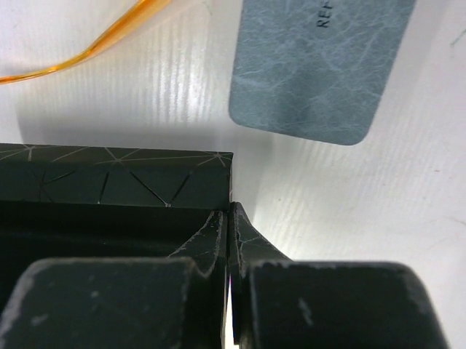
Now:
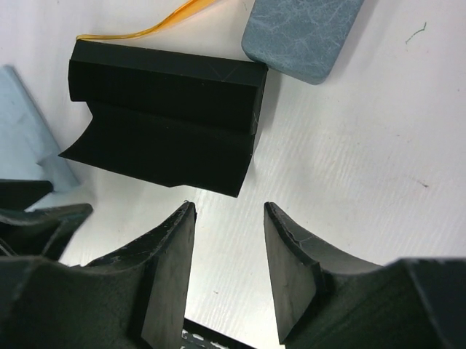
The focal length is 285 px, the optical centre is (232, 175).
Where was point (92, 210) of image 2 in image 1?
hidden
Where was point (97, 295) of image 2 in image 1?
on the gripper
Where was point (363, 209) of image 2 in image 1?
hidden
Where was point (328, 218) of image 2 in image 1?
hidden
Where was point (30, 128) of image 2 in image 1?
out of view
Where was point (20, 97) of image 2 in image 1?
out of view
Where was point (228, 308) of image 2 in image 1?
out of view
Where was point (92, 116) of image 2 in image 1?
hidden
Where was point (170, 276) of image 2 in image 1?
on the gripper
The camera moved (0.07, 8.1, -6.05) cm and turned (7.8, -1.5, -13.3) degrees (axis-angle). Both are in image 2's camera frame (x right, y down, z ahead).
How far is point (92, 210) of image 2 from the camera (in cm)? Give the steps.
In image 1: hidden, so can't triangulate
Estimated depth ≈ 28.0 cm
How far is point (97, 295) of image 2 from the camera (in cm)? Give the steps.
In image 1: it moves with the camera, so can't triangulate
Estimated depth ≈ 4.6 cm
